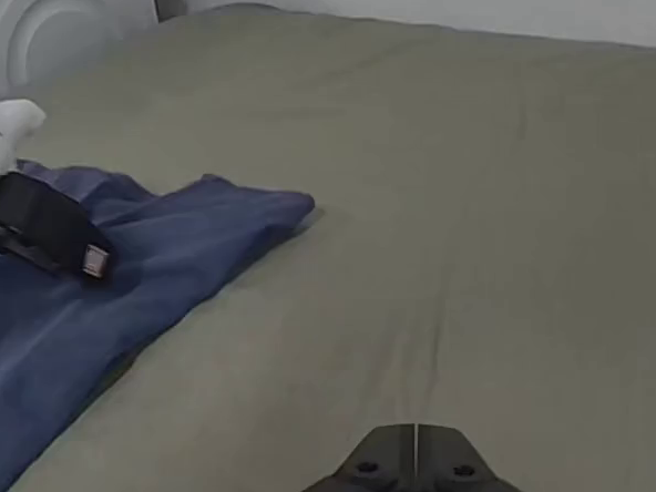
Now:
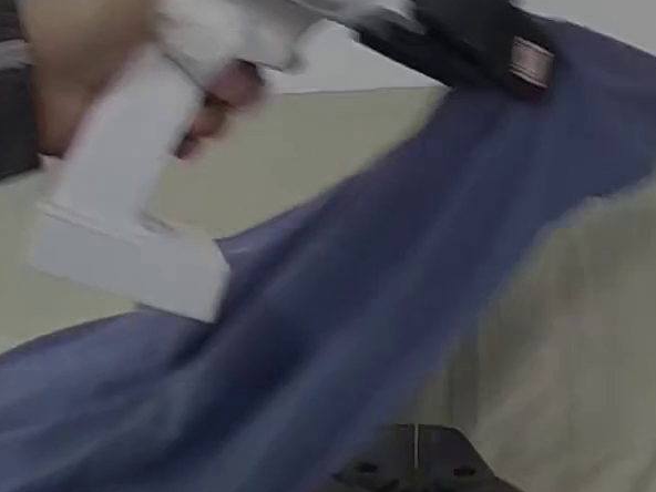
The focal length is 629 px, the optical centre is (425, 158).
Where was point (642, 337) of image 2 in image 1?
out of view
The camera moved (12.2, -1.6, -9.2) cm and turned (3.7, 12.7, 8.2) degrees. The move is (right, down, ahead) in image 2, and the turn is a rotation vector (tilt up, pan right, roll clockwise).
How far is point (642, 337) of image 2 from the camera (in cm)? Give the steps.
Match in image 1: out of view, so can't triangulate
Estimated depth ≈ 43.9 cm
